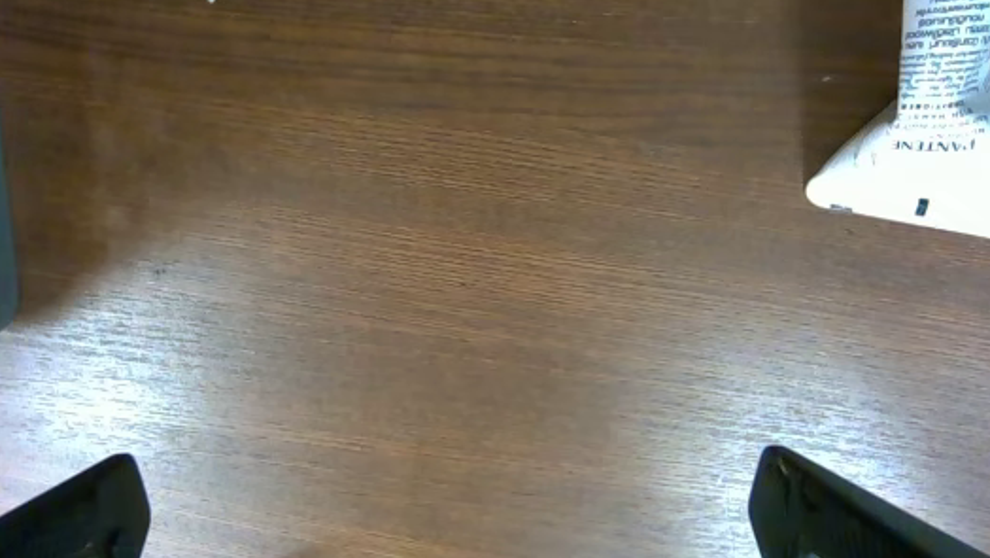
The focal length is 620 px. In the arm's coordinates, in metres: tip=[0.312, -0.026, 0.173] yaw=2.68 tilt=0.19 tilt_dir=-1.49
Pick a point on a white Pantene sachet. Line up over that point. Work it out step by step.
White Pantene sachet: at (962, 99)
Where the gripper would land: (493, 224)
Gap right in the picture ≈ 0.147 m
Gap up in the picture ≈ 0.056 m
Picture right, in the arm's axes = (cos(yaw), sin(yaw)) = (cos(2.68), sin(2.68)) = (-0.895, 0.445)
Picture up, in the arm's axes = (-sin(yaw), cos(yaw)) = (-0.445, -0.895)
Move = gap right × picture right + gap up × picture up = 0.147 × (-0.895, 0.445) + 0.056 × (-0.445, -0.895) = (-0.156, 0.015) m
New position = tip + move = (0.312, -0.026) + (-0.156, 0.015) = (0.156, -0.011) m
Distance to move = √((-0.156)² + 0.015²) = 0.157 m
Lined up before moving (within 0.02 m)? 0.157 ≥ 0.02, so no
